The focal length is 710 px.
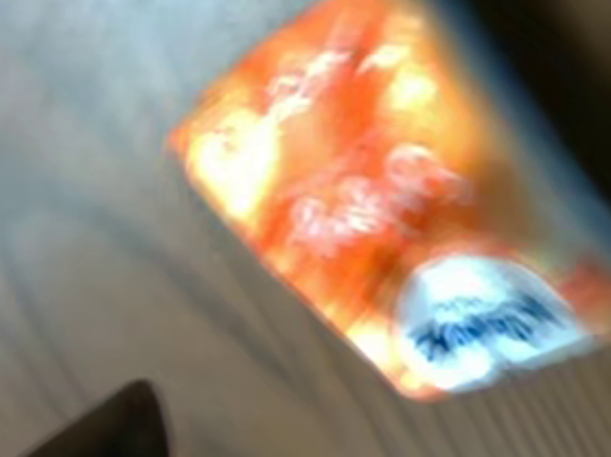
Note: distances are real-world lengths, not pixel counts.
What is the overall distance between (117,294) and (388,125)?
11.5cm

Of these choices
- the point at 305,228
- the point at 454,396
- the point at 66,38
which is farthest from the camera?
the point at 454,396

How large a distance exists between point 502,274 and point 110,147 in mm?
100

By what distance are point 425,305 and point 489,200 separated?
2.3 centimetres

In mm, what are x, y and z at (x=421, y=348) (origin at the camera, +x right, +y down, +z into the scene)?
(21, 21, 127)

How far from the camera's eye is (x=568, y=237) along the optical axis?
0.109 m

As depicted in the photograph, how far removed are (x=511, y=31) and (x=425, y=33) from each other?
0.031 meters

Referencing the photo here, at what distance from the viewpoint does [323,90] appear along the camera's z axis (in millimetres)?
109

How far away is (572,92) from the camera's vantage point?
0.124 m

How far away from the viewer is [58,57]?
16.3 centimetres

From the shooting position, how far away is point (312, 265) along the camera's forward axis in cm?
12.7

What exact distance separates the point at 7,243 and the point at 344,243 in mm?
118

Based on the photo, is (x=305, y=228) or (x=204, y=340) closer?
(x=305, y=228)

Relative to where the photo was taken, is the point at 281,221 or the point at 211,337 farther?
the point at 211,337

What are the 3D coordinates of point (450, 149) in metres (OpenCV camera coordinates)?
(0.022, -0.012, 0.106)

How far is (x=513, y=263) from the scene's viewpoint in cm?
11.1

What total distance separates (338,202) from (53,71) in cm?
8.2

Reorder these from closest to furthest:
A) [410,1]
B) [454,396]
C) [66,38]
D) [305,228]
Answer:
[410,1]
[305,228]
[66,38]
[454,396]

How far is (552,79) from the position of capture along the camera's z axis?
0.124m

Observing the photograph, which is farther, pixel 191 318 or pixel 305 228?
pixel 191 318

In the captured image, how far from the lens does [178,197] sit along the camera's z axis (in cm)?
17.3

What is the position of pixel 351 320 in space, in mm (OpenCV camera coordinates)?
(9, 16, 129)

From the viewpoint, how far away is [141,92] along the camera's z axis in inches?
6.30
